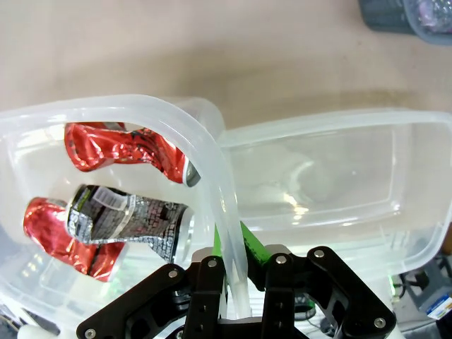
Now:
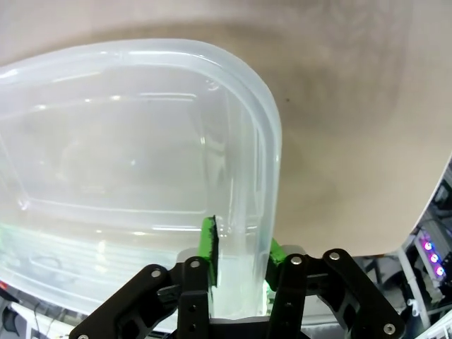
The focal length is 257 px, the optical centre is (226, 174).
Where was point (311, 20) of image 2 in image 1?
[440, 86]
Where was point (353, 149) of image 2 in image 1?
out of view
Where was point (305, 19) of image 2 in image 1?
[437, 86]
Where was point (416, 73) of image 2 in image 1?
out of view
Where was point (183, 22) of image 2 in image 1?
[390, 90]
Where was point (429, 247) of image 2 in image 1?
out of view
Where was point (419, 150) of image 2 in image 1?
out of view
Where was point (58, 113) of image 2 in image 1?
[305, 146]
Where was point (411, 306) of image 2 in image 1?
out of view
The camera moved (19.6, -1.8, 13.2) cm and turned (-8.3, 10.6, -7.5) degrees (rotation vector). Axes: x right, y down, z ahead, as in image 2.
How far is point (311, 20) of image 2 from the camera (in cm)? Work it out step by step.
Match in image 1: (440, 86)
Lens distortion: too large to triangulate
Depth by eye ≈ 14.1 cm
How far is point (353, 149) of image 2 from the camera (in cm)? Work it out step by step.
Match in image 1: out of view, so can't triangulate
Depth by eye ≈ 19.4 cm
